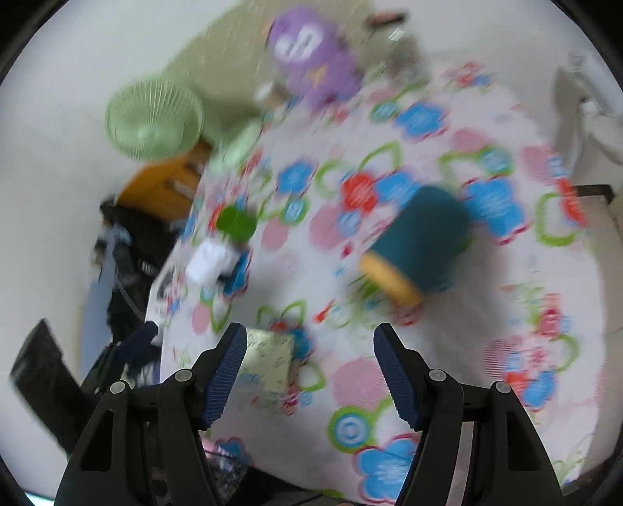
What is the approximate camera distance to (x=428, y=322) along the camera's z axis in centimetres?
20.1

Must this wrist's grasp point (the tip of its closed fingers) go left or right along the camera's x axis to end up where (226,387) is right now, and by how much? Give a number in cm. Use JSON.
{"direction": "left", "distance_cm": 3.5}

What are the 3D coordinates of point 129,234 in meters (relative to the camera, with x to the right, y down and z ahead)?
(-0.750, -0.131, 0.787)

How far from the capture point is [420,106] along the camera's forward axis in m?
0.281

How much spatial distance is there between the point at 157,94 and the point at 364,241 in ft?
1.375

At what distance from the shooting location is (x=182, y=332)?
39.9 cm

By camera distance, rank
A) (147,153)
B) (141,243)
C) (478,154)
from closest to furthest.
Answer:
(478,154) < (147,153) < (141,243)

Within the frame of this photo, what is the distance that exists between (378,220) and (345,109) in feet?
0.826

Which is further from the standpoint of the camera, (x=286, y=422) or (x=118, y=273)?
(x=118, y=273)

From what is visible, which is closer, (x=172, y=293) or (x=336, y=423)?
(x=336, y=423)

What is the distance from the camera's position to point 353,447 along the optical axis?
0.191 meters

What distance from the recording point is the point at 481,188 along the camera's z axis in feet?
0.673

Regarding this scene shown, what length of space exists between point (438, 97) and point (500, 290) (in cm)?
30.7

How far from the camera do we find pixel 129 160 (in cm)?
62.2

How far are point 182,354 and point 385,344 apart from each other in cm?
41.2

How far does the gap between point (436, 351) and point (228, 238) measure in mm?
317

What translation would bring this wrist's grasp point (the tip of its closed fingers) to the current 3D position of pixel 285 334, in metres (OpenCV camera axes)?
(-0.030, 0.046, 0.151)

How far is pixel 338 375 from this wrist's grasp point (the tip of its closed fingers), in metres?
0.130

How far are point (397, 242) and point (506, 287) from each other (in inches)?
4.72

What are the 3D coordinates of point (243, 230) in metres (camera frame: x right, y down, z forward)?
(-0.101, -0.055, 0.356)

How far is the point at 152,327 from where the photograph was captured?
201 millimetres

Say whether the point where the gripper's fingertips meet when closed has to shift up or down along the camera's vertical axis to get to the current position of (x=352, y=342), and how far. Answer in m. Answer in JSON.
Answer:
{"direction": "down", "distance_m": 0.042}

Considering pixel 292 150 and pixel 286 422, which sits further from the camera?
pixel 292 150

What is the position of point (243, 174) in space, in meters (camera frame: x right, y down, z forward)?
(-0.134, -0.188, 0.454)

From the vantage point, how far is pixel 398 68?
0.329 metres

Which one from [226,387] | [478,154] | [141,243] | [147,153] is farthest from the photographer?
[141,243]

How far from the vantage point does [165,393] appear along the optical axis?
0.203ft
